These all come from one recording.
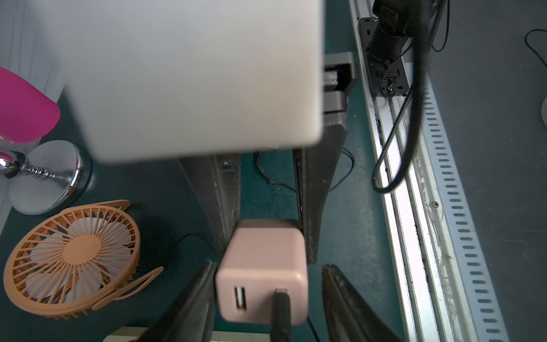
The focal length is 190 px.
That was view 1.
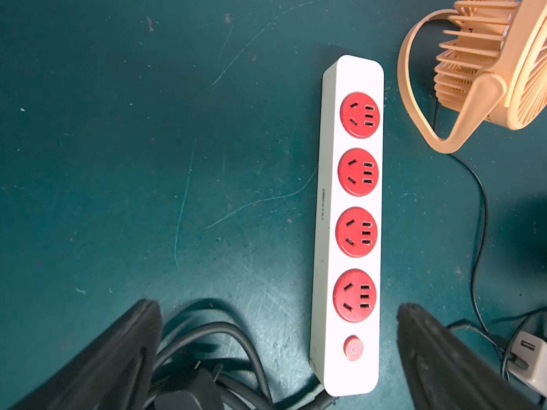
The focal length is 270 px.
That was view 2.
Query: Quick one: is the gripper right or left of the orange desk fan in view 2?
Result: Left
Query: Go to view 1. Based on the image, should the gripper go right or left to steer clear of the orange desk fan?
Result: Right
